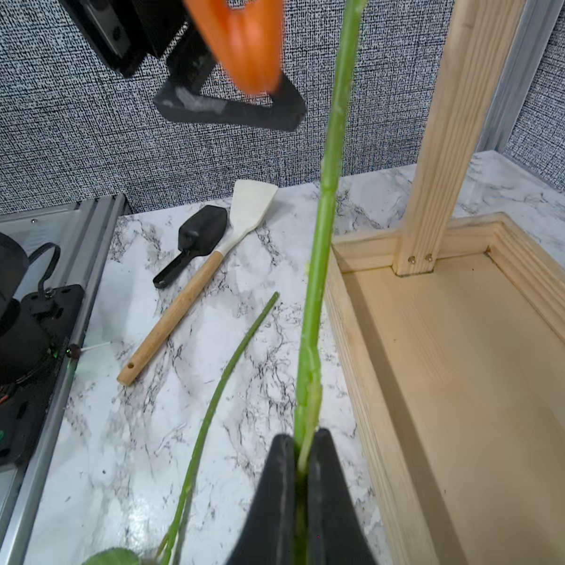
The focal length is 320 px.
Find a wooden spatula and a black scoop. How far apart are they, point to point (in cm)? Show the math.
Wooden spatula: pixel (254, 193), depth: about 49.0 cm
Black scoop: pixel (200, 234), depth: about 43.9 cm
Gap in the image plane: about 9.3 cm
Depth gap = 49.0 - 43.9 = 5.1 cm
Distance = sqrt(gap in the image plane^2 + depth gap^2) = sqrt(9.3^2 + 5.1^2) = 10.6 cm
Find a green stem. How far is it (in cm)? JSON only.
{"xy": [184, 491], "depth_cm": 24.5}
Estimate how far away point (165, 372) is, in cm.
32.7
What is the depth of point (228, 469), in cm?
26.1
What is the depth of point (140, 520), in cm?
24.0
